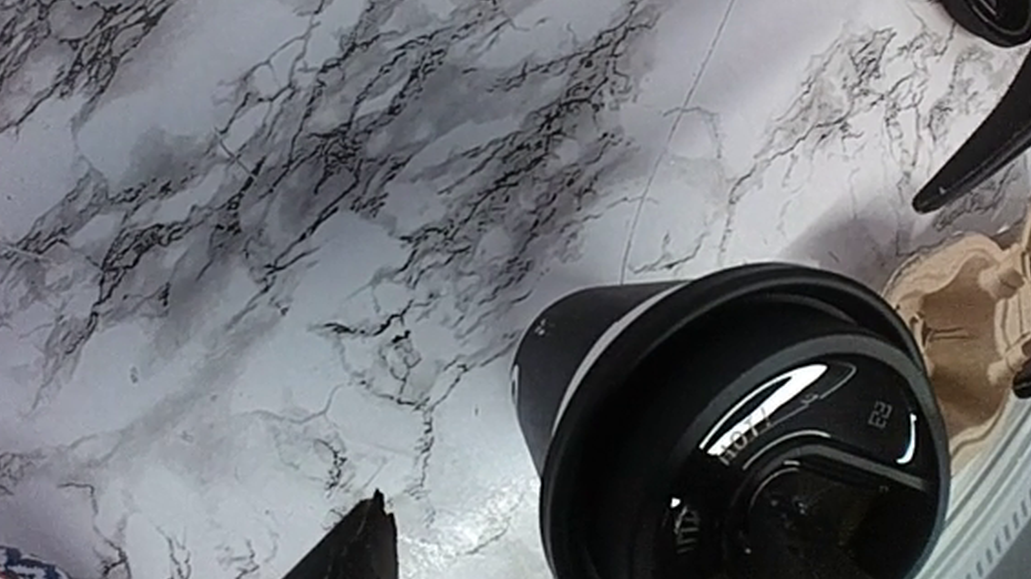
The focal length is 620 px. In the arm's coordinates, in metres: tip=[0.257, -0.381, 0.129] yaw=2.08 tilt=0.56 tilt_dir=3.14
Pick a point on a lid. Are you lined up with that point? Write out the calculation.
Lid: at (747, 446)
Going straight down, the gripper lands at: (565, 522)
Error right in the image ≈ 0.027 m
Error up in the image ≈ 0.015 m
Image right, in the arm's axes = (cos(yaw), sin(yaw)) = (cos(2.08), sin(2.08)) = (-0.487, 0.873)
Image up, in the arm's axes = (-sin(yaw), cos(yaw)) = (-0.873, -0.487)
Move = error right · image right + error up · image up = 0.027 · (-0.487, 0.873) + 0.015 · (-0.873, -0.487) = (-0.026, 0.016) m
Target = tip + move = (0.257, -0.381) + (-0.026, 0.016) = (0.231, -0.365) m
Distance to move = √((-0.026)² + 0.016²) = 0.031 m
Lined up (within 0.02 m)? 0.031 ≥ 0.02, so no
